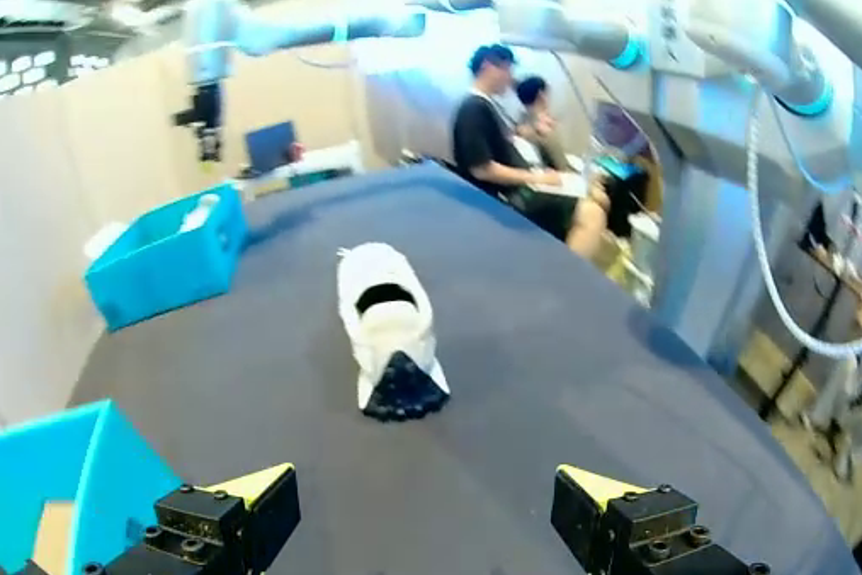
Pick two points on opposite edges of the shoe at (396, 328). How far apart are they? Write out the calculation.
Actual span ≈ 8.1 cm
Endpoints: (349, 339), (432, 321)
Span in the image = √((432 − 349)² + (339 − 321)²) = 85 px
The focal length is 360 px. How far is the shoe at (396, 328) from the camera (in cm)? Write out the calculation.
Distance = focal length × actual span ÷ span in the image = 360 × 8.1 ÷ 85 = 34.3 cm
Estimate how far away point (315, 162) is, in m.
1.774
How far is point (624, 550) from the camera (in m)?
0.061
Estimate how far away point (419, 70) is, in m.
1.849
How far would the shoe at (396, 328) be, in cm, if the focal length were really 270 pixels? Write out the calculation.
Distance = focal length × actual span ÷ span in the image = 270 × 8.1 ÷ 85 = 25.7 cm
